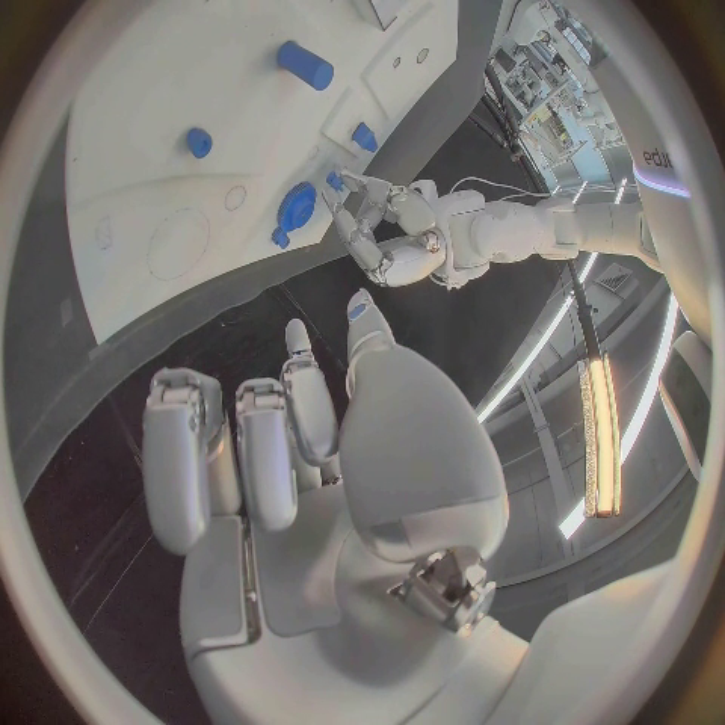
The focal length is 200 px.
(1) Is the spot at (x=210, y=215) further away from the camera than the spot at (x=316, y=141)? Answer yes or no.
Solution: no
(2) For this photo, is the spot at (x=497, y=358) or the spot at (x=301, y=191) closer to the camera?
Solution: spot at (x=301, y=191)
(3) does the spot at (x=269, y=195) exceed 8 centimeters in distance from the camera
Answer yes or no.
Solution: yes
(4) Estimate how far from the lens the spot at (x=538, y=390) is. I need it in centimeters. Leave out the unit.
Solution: 198.7
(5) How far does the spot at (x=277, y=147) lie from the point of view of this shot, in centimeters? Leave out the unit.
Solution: 14.5
